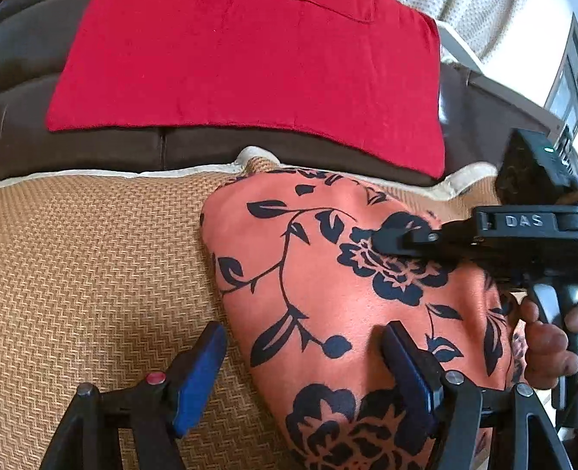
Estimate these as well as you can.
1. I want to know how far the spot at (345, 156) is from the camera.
around 45.3 cm
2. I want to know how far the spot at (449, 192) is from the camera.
around 57.5 cm
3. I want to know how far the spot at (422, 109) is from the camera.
around 51.7 cm
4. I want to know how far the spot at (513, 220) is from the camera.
around 9.3 cm
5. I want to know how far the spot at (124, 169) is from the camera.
around 33.3 cm
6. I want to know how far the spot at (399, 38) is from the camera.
around 46.3 cm
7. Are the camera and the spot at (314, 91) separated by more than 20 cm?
yep
